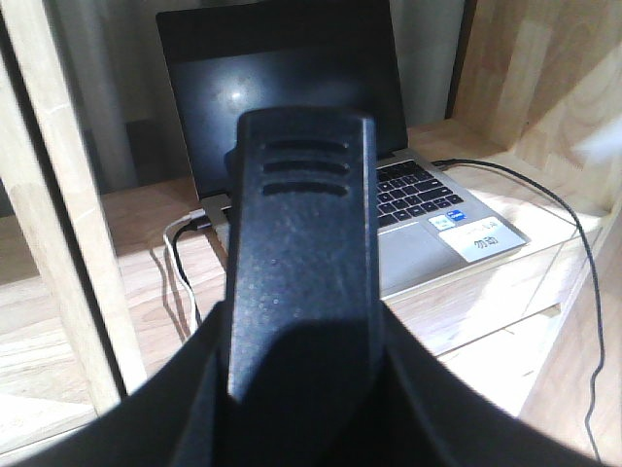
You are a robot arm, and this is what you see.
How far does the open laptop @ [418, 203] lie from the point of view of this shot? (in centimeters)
around 58.1 centimeters
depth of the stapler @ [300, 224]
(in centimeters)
around 9.8 centimeters
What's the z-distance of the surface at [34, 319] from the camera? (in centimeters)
around 44.3 centimeters
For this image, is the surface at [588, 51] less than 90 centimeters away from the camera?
yes
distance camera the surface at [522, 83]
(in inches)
around 26.2 inches
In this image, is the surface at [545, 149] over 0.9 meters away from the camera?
no
